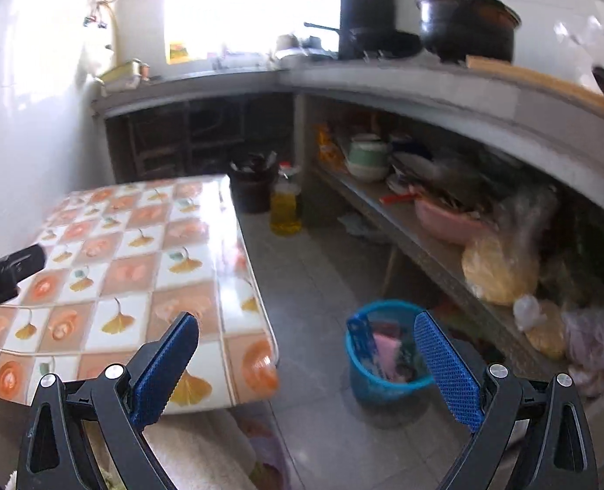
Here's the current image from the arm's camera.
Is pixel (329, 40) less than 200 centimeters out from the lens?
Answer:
Yes.
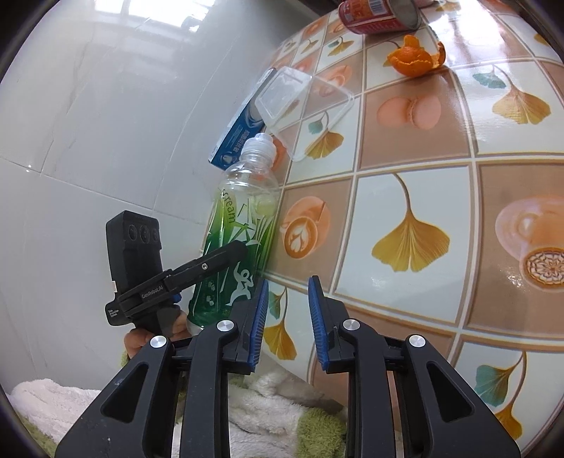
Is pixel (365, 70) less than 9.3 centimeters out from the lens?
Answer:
No.
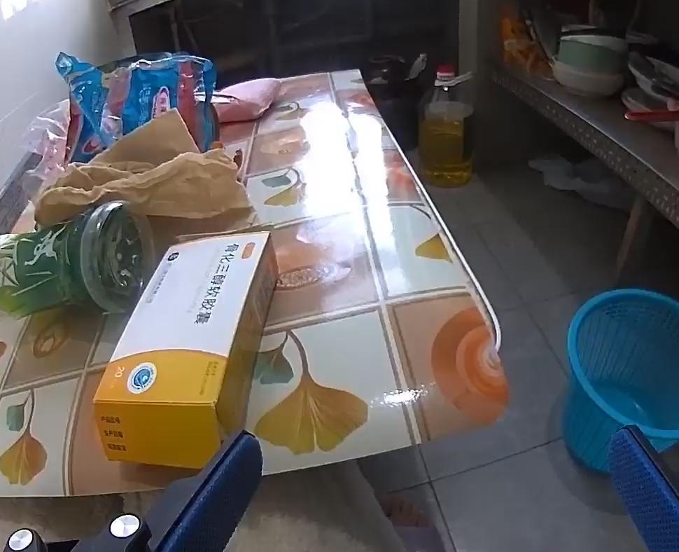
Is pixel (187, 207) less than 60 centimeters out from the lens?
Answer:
Yes.
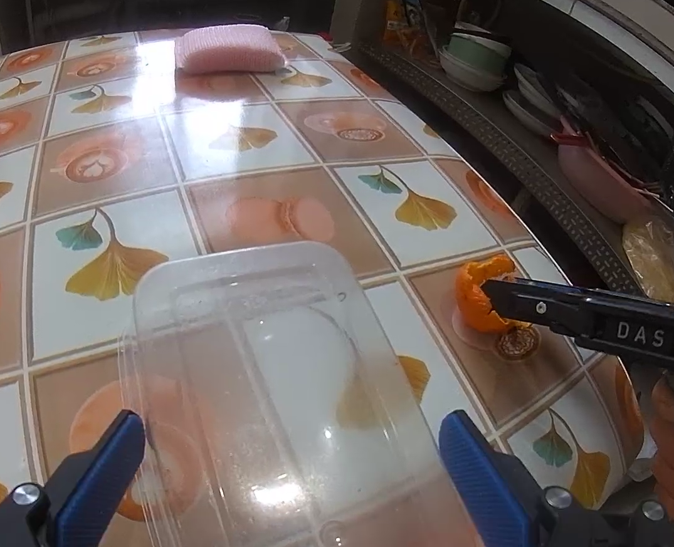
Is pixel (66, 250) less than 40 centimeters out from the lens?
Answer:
Yes.
